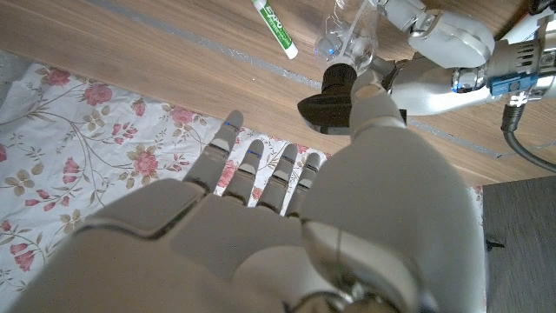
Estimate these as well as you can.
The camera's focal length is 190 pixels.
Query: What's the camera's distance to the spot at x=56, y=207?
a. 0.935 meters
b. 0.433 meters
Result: b
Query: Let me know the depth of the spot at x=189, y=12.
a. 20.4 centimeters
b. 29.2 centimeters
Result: b
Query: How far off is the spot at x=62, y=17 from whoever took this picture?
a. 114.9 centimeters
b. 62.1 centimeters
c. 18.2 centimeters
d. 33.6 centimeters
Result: d
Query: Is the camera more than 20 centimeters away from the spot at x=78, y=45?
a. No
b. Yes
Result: b
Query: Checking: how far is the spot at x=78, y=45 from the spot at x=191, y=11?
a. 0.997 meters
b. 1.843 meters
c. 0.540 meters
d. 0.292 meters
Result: d
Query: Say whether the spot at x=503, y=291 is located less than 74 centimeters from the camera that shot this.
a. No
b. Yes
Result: a
